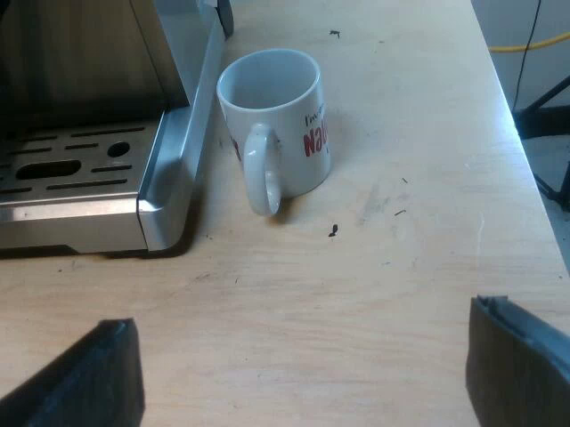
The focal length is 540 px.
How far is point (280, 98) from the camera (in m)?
0.470
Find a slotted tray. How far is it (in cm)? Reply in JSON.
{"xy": [71, 169], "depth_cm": 44.8}
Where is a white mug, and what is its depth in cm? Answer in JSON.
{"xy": [283, 133], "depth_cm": 41.3}
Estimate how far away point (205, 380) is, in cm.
36.7
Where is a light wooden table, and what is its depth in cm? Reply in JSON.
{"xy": [356, 294], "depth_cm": 39.5}
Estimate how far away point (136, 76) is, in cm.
46.5
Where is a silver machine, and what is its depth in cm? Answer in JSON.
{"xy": [169, 191], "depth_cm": 41.9}
